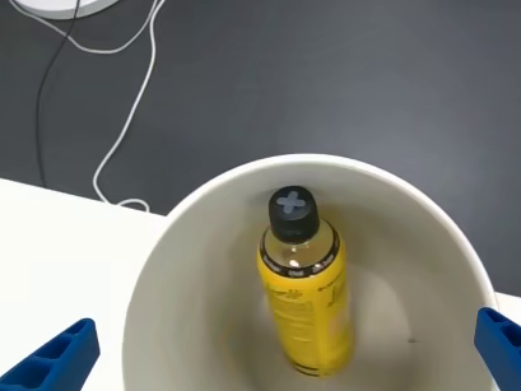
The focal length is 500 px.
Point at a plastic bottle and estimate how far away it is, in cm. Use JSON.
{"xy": [306, 297], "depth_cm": 33.5}
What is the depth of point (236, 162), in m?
1.308
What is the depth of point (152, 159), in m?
1.350
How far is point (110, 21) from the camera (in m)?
1.527
